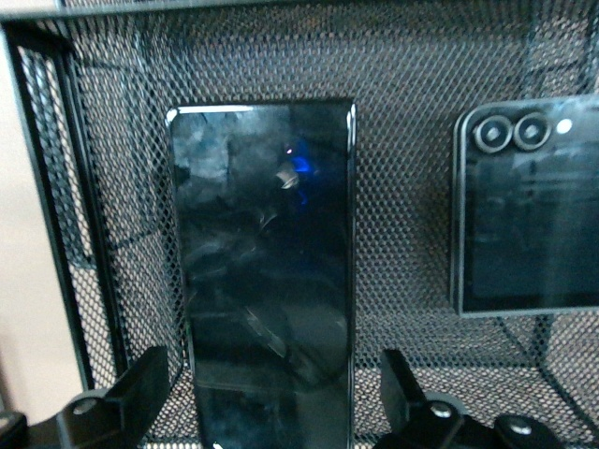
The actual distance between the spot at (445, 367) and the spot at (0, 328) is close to 38 cm.
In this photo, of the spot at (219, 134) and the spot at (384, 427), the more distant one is the spot at (384, 427).
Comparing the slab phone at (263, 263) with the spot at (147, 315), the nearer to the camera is the slab phone at (263, 263).
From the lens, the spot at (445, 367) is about 25 cm away.
